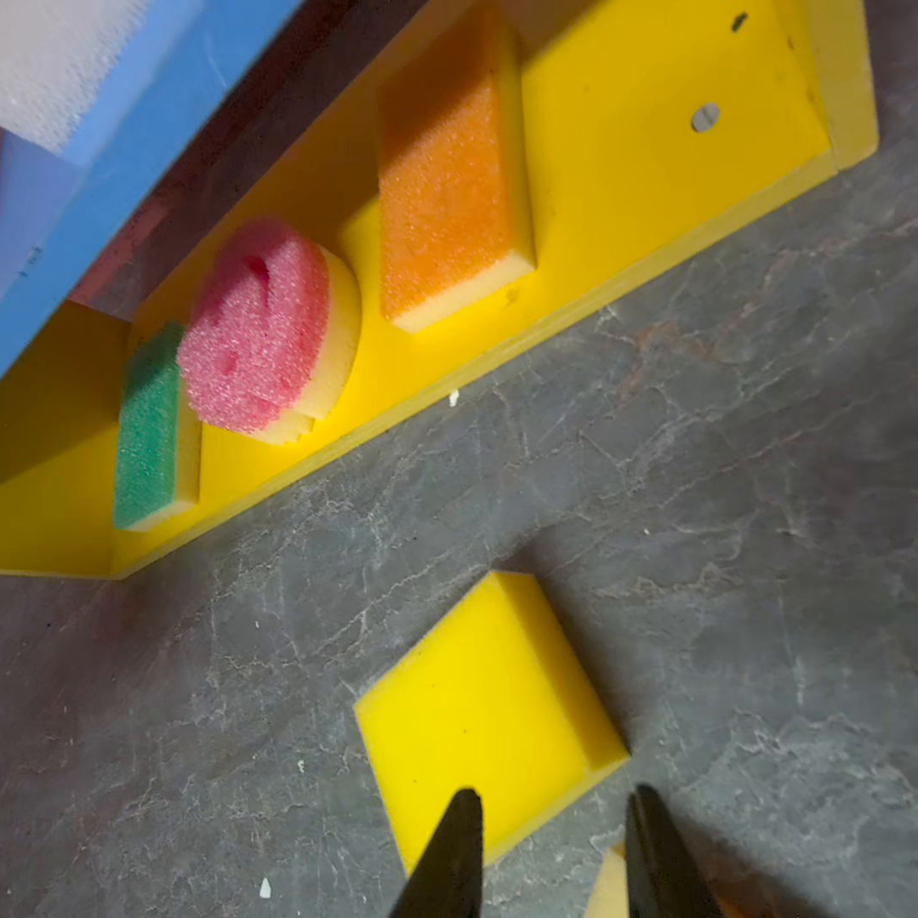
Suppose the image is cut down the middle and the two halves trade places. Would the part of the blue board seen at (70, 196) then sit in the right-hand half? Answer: Yes.
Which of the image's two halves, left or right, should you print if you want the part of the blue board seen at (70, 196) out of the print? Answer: Right.
